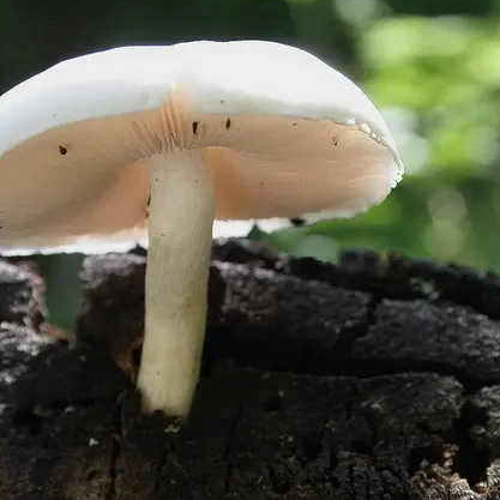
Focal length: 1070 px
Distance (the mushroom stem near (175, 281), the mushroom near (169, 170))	2.0 cm
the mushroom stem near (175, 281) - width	1.1 cm
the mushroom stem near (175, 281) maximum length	4.7 cm
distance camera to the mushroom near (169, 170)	19.2 cm
